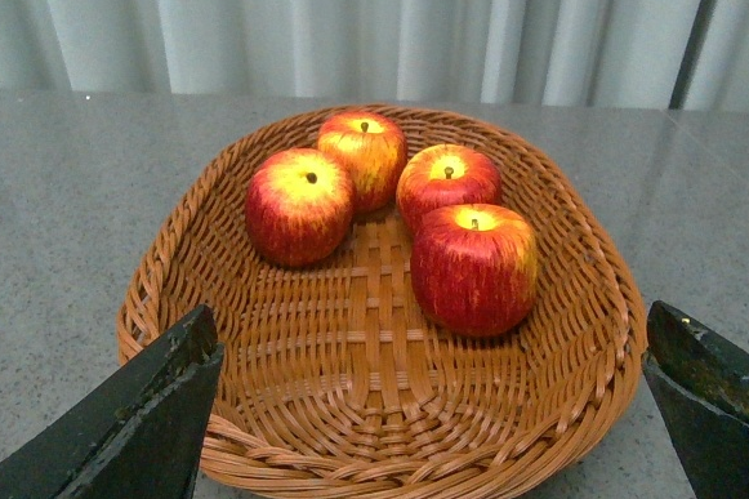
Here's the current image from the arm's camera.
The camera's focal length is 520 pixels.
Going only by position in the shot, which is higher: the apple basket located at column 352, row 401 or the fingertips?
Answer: The fingertips
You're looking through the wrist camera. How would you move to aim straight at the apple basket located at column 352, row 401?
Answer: Left by 0.8 in, then down by 5.4 in
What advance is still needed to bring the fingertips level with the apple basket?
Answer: Approximately 3.5 in
